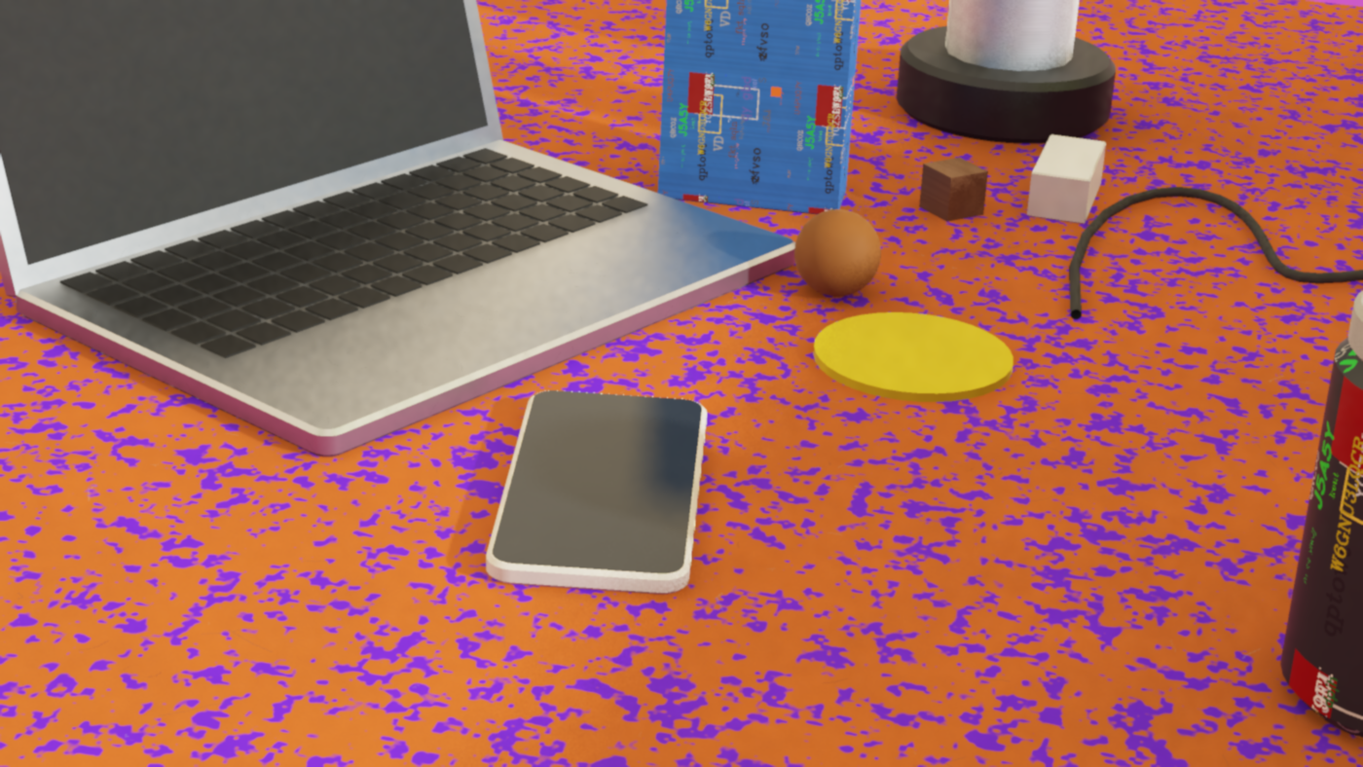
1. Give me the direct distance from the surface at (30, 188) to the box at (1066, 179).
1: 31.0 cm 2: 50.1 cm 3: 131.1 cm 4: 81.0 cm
2
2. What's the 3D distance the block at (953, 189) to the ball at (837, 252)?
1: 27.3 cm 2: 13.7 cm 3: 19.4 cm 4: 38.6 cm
2
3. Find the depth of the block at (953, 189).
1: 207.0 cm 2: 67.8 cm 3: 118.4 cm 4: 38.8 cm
3
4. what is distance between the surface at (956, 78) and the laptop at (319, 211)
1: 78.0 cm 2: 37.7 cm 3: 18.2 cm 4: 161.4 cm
2
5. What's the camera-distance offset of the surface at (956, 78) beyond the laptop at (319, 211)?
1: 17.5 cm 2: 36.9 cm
1
